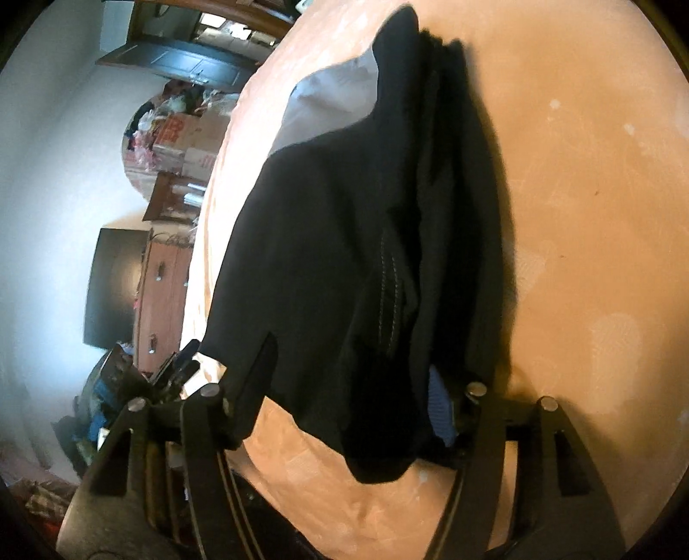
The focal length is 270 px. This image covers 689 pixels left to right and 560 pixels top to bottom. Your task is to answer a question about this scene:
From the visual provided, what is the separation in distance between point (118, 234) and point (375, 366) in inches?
79.78

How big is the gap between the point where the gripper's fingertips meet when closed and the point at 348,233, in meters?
0.077

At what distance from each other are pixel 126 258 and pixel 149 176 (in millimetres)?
687

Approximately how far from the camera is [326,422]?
156 mm

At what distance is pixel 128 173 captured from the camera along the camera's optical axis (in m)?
1.496

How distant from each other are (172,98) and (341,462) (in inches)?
100.84

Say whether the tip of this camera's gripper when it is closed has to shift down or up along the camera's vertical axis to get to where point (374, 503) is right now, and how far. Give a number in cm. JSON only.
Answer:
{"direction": "down", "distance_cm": 10.7}

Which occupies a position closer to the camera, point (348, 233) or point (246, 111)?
point (348, 233)

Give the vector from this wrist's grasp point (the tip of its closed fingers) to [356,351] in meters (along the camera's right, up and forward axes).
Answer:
(0.007, -0.001, 0.004)

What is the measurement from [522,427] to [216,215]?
0.750 meters

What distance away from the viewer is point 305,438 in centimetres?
18.7

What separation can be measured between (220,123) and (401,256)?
2141mm

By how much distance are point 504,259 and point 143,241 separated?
1.919 metres

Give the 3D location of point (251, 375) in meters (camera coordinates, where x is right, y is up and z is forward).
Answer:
(-0.032, -0.035, 0.088)

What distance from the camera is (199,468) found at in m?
0.045

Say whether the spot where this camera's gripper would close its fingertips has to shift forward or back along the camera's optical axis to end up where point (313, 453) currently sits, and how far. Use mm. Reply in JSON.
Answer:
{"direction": "forward", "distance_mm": 48}

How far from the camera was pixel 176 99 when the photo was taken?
1.542 meters

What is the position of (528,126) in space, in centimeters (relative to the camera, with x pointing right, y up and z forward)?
(9.3, 7.5, 9.2)

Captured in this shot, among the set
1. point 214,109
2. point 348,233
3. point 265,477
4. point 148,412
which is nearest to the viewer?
point 148,412

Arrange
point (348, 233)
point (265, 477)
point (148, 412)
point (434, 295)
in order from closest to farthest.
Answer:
point (148, 412)
point (434, 295)
point (348, 233)
point (265, 477)

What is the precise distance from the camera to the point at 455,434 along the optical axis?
6.4 cm

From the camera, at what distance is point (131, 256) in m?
1.360

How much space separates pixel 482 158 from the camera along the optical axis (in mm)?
108

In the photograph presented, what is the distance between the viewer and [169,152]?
1.468 meters

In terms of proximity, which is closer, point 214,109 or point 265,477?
point 265,477

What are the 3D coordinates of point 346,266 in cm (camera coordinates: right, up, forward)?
(0.3, 0.7, 16.7)

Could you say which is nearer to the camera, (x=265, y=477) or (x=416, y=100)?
(x=416, y=100)
